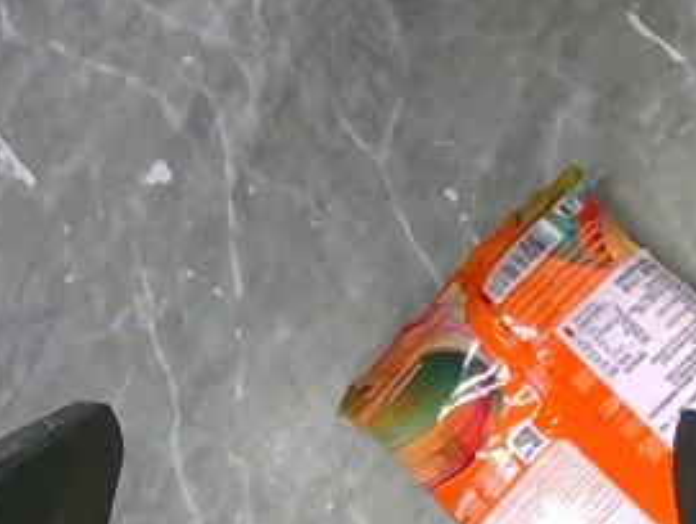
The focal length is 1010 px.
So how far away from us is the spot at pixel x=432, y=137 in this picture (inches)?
About 16.6in from the camera.
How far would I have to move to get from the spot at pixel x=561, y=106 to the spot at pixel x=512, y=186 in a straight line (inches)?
They're about 1.5in apart.
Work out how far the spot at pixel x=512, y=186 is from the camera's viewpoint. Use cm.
Close to 40.6cm.
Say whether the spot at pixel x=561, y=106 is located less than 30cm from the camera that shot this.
No.
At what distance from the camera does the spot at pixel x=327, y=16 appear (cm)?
About 44.6cm from the camera.
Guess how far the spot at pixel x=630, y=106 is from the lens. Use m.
Roughly 0.395m.
